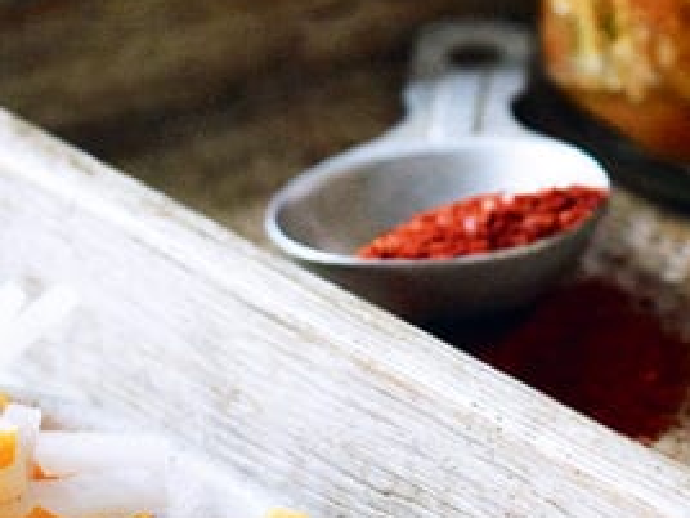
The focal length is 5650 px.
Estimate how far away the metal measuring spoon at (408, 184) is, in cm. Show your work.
Edges: (524, 28), (305, 269)
Real size across the line of sight ≈ 4.6 cm
Size in the image = √((524 - 305)² + (269 - 28)²) = 326 px
Distance from the camera = focal length × real size / size in the image = 5650 × 4.6 / 326 = 79.7 cm
